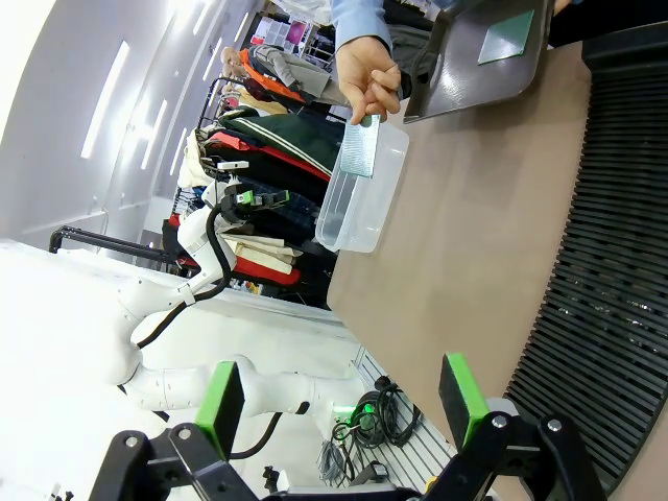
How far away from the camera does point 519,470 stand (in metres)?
0.09

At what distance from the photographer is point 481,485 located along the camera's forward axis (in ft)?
0.23

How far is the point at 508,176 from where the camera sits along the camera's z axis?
493mm

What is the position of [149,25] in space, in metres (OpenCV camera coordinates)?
(-1.929, -2.441, 3.050)

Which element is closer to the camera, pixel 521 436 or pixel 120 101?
pixel 521 436

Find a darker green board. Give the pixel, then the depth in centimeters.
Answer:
(506, 43), 45.7 centimeters

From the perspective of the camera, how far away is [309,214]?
201.4cm

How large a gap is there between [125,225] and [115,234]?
453mm

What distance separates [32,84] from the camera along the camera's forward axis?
1.51m

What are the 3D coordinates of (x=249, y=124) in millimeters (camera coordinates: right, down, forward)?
(-437, -696, 1827)

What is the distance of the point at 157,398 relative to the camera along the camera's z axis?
32.12 inches

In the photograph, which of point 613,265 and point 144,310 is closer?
point 613,265

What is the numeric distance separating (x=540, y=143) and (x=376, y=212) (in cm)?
43.2

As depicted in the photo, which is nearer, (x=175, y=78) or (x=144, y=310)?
(x=144, y=310)

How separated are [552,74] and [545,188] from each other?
18.0 centimetres

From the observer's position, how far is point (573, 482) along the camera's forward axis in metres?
0.07

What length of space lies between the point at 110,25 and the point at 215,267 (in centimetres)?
277.3

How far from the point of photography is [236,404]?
0.427 ft
